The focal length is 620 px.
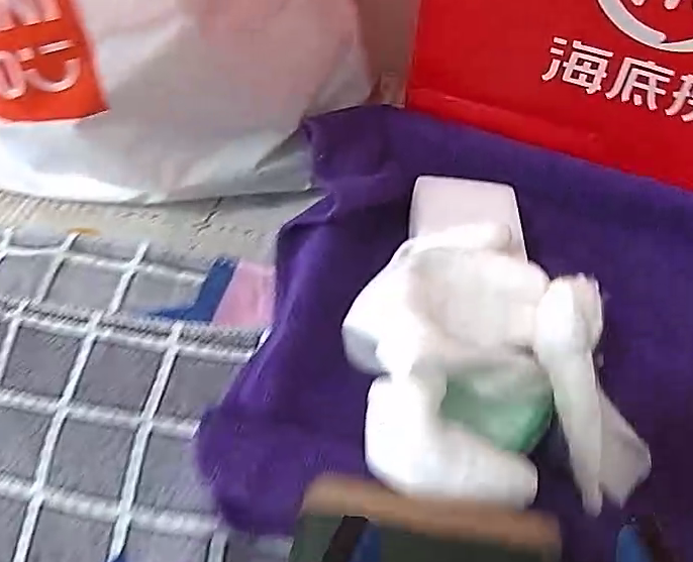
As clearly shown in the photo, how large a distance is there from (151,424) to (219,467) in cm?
6.8

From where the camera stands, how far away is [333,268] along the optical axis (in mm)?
263

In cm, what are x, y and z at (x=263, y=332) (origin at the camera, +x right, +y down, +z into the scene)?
(-3.7, 2.2, 27.6)

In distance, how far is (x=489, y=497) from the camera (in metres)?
0.172

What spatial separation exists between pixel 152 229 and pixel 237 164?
5.7 cm

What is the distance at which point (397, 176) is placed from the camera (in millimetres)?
298

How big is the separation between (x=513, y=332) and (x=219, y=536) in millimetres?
134

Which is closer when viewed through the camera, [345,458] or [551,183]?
[345,458]

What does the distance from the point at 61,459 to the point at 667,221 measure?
12.80 inches

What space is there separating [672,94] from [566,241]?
98 mm

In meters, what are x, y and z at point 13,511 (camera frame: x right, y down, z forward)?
(-0.144, 0.086, 0.221)

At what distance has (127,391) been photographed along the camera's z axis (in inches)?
10.09

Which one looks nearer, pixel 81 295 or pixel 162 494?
pixel 162 494

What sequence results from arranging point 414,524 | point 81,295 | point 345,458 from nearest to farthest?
1. point 414,524
2. point 345,458
3. point 81,295

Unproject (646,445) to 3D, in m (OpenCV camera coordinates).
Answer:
(0.121, 0.066, 0.225)

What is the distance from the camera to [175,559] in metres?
0.210

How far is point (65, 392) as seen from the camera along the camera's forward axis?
25.6cm

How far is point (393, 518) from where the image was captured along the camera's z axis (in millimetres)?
166

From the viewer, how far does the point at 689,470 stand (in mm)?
233

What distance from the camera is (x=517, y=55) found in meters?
0.287

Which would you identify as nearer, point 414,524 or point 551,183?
point 414,524

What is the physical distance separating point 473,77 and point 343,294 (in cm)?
13.5

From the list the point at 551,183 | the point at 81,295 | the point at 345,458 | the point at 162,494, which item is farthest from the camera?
the point at 551,183
